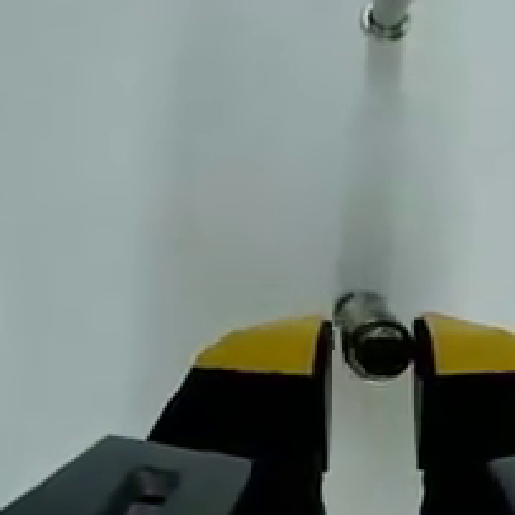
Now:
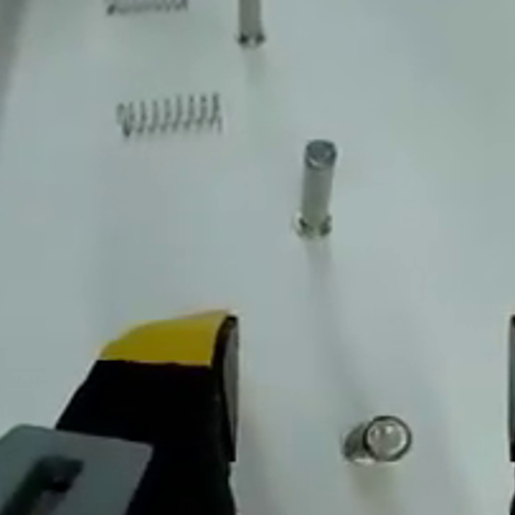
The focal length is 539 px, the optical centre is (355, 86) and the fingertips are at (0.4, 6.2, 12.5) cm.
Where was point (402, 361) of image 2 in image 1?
[438, 230]
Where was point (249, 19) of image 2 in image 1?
out of view
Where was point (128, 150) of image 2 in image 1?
out of view
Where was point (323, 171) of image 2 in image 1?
out of view
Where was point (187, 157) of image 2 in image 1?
out of view
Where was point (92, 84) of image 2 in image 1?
out of view
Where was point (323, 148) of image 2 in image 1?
out of view
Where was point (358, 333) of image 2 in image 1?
[405, 177]
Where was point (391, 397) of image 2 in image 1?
[418, 268]
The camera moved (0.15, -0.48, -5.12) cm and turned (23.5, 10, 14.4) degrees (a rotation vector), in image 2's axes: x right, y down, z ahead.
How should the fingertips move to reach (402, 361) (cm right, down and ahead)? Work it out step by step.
In image 1: (438, 230)
Lens distortion: too large to triangulate
Depth by eye ≈ 19.7 cm
Right of the camera ≈ 1.9 cm
Down from the camera ≈ 11.2 cm
From the fingertips = (right, down, depth) − fingertips = (1.9, 11.2, 19.7) − (0.4, 6.2, 12.5) = (1.5, 5.0, 7.2) cm
If I closed now, would that point be between the fingertips? no
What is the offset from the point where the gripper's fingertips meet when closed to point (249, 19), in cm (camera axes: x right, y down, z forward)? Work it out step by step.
In image 1: out of view, so can't triangulate
Depth by eye ≈ 29.0 cm
Right of the camera = (x − centre x) × depth / focal length = (249 − 355) × 29.0 / 539 = -5.7 cm
Down from the camera = (y − centre y) × depth / focal length = (19 − 86) × 29.0 / 539 = -3.6 cm
From the fingertips = (right, down, depth) − fingertips = (-5.7, -3.6, 29.0) − (0.4, 6.2, 12.5) = (-6.1, -9.8, 16.5) cm
If I closed now, would that point be between the fingertips? no
